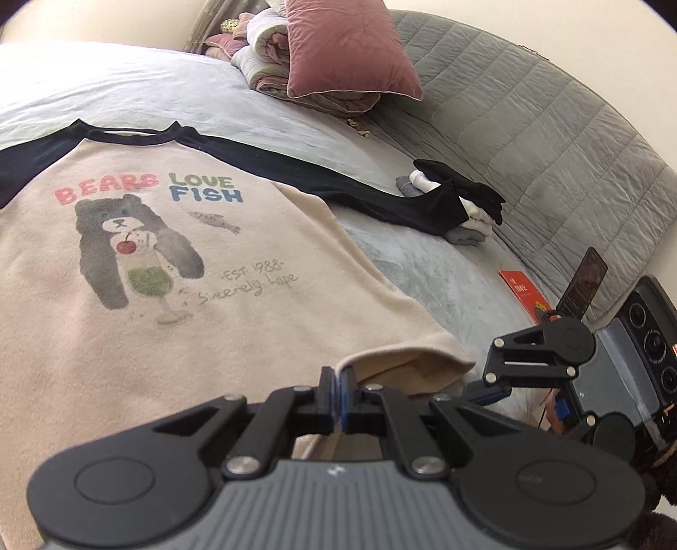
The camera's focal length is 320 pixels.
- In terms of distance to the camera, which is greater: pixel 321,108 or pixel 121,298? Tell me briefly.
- Looking at pixel 321,108 and pixel 121,298, the one further back is pixel 321,108.
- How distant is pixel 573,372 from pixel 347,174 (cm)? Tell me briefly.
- distance from pixel 347,174 to pixel 573,372 is roughly 51.4 cm
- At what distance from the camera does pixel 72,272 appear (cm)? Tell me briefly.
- From the lens, pixel 72,272 is about 15.3 cm away.
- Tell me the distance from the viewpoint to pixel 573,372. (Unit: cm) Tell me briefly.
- From where the picture was taken, pixel 573,372 is about 17.0 cm away.
